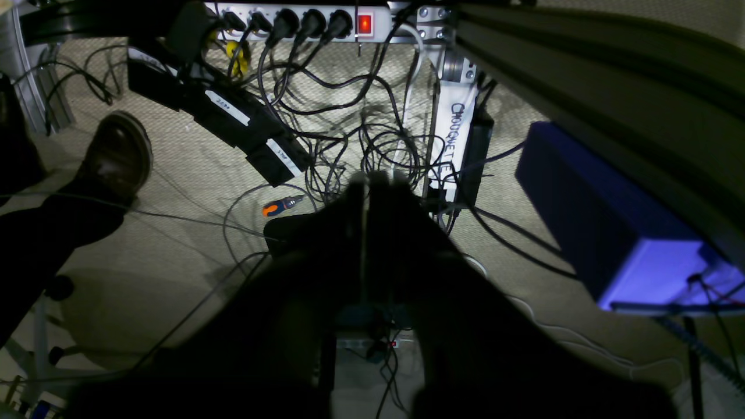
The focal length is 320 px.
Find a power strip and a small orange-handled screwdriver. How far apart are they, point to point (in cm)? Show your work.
Power strip: pixel (381, 23), depth ≈ 50.6 cm
Small orange-handled screwdriver: pixel (283, 206), depth ≈ 82.1 cm
Difference in the image plane ≈ 38.2 cm
Depth difference = 82.1 - 50.6 = 31.5 cm
Distance = √(difference in the image plane² + depth difference²) = √(38.2² + 31.5²) = 49.5 cm
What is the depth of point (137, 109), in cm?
71.9
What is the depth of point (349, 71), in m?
0.653
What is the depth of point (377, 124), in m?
0.703
